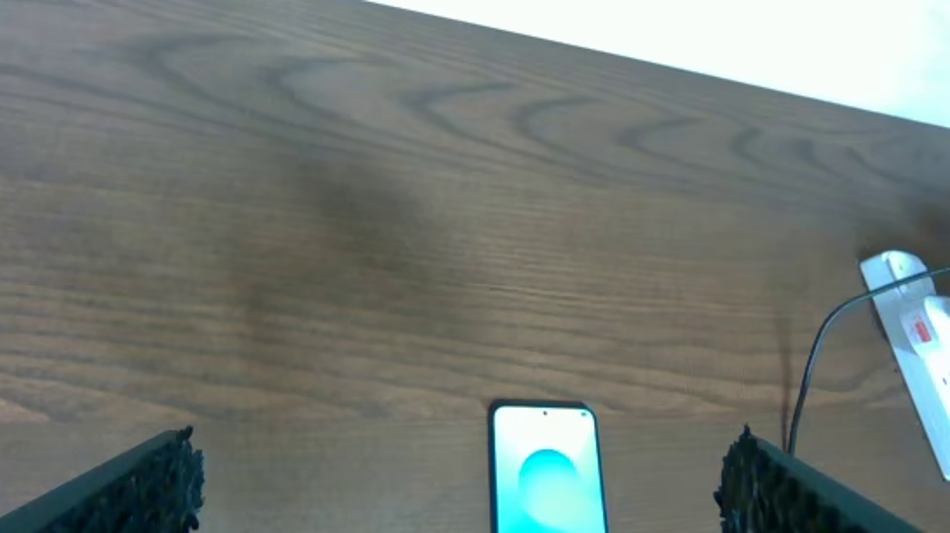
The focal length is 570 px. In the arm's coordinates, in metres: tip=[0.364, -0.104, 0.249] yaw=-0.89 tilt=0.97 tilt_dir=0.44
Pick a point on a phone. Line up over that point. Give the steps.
Phone: pixel (544, 457)
Going straight down, the gripper lands at: (307, 525)
Error right in the image ≈ 0.143 m
Error up in the image ≈ 0.044 m
Image right, in the arm's axes = (cos(yaw), sin(yaw)) = (cos(-0.89), sin(-0.89)) = (0.629, -0.777)
Image up, in the arm's axes = (-sin(yaw), cos(yaw)) = (0.777, 0.629)
Move = error right · image right + error up · image up = 0.143 · (0.629, -0.777) + 0.044 · (0.777, 0.629) = (0.124, -0.083) m
Goal = tip + move = (0.364, -0.104) + (0.124, -0.083) = (0.488, -0.187) m
Distance to move = √(0.124² + (-0.083)²) = 0.149 m
Already lined up (within 0.02 m)? 0.149 ≥ 0.02, so no
